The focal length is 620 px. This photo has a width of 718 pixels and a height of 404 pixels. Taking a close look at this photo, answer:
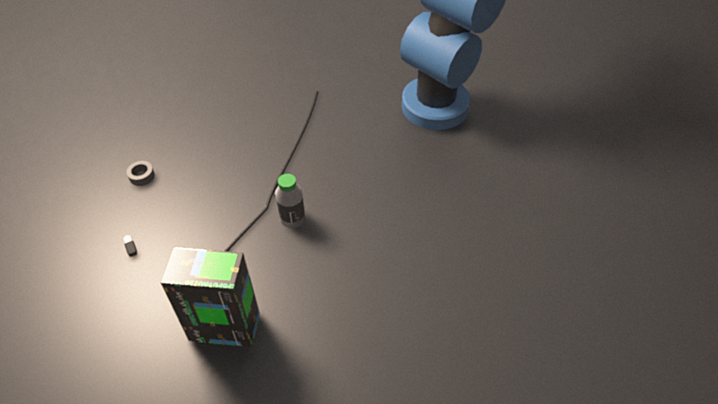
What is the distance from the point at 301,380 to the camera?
3.057 ft

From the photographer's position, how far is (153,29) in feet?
5.00

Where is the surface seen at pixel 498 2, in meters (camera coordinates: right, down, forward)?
(0.248, -0.356, 1.107)

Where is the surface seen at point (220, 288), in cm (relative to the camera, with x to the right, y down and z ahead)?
(-18.7, 11.7, 84.1)

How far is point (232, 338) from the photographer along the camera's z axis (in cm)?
95.4

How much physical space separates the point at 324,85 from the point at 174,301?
2.160 ft

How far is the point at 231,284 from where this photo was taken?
0.84 m

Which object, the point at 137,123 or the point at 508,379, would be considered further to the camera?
the point at 137,123

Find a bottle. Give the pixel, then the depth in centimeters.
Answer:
(290, 201), 106.3 centimeters

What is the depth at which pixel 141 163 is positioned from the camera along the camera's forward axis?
3.948 ft

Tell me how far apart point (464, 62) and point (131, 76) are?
750mm

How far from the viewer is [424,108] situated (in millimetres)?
1266

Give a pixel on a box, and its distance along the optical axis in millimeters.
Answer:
(211, 296), 861 millimeters

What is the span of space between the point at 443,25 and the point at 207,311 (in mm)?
658

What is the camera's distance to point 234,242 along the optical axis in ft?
3.59

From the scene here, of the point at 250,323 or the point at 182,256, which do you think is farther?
the point at 250,323

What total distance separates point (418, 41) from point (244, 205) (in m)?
0.45

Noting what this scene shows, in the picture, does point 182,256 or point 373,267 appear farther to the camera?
point 373,267

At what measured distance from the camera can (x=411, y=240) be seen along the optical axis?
109.5 centimetres

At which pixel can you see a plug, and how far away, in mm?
(130, 246), 1084 mm
